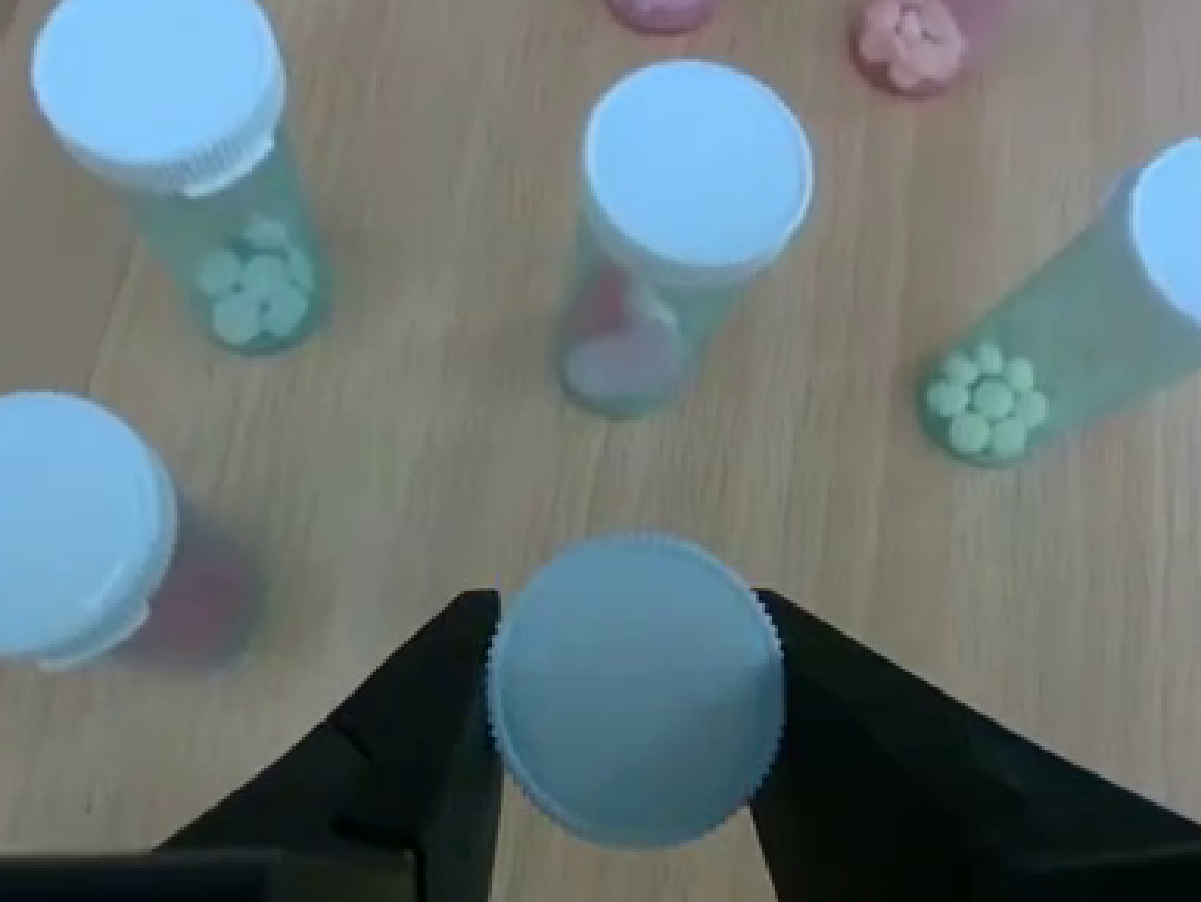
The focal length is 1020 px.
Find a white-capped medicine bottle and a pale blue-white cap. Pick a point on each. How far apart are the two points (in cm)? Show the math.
White-capped medicine bottle: pixel (160, 76), depth ≈ 10.9 cm
Pale blue-white cap: pixel (636, 670), depth ≈ 8.9 cm
Difference in the image plane ≈ 7.8 cm
Depth difference = 10.9 - 8.9 = 2.0 cm
Straight-line distance = √(difference in the image plane² + depth difference²) = √(7.8² + 2.0²) = 8.1 cm
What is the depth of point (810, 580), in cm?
16.2
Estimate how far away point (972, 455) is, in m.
0.17
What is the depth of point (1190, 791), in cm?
15.8
